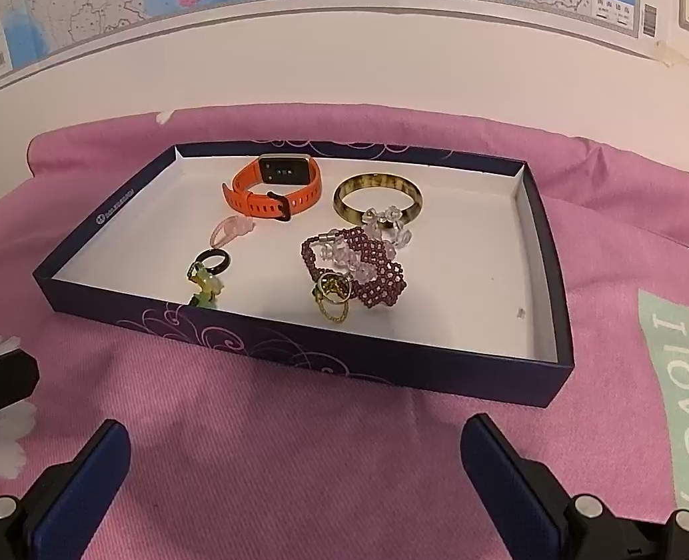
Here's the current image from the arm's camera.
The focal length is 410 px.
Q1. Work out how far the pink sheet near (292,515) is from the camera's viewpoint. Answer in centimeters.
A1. 13.3 centimetres

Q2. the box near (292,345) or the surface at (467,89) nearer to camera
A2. the box near (292,345)

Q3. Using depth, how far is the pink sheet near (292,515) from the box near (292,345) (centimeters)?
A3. 7.2 centimetres

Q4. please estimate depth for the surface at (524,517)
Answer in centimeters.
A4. 7.1 centimetres

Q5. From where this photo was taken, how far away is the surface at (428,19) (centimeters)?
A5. 29.2 centimetres

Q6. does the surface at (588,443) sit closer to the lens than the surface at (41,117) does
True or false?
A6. true

